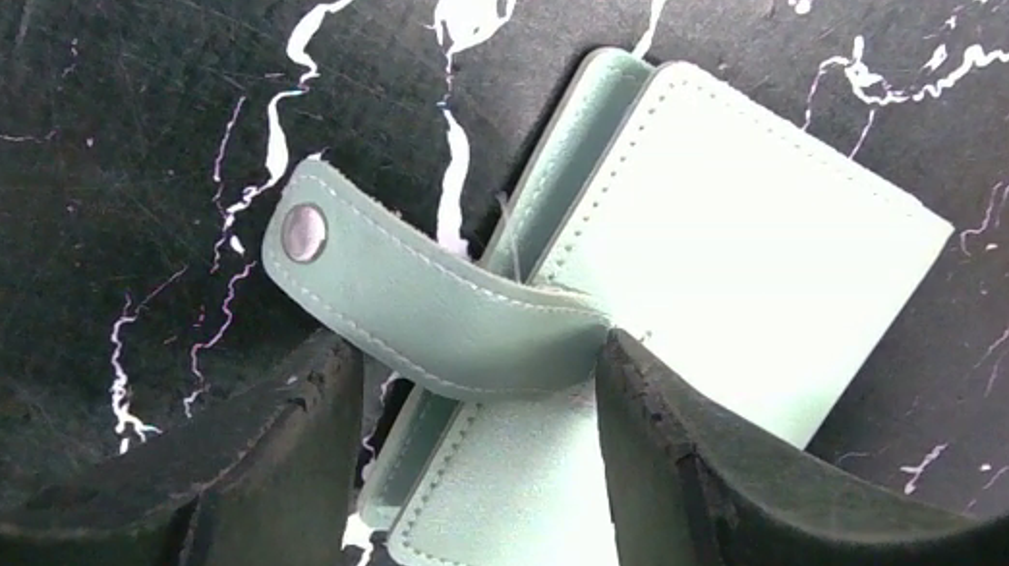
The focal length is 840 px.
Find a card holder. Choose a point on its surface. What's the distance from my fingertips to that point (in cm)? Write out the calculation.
Where the fingertips would meet: pixel (474, 345), depth ≈ 14.9 cm
Card holder: pixel (698, 228), depth ≈ 14.7 cm
Ahead = object depth - fingertip depth = 14.7 - 14.9 = -0.2 cm
Right of the fingertips ≈ 3.9 cm
Down from the fingertips ≈ -2.1 cm
Total distance = √(ahead² + right² + down²) = √((-0.2)² + 3.9² + (-2.1)²) = 4.4 cm
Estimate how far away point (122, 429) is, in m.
0.157
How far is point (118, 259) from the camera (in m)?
0.143
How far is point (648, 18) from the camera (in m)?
0.144
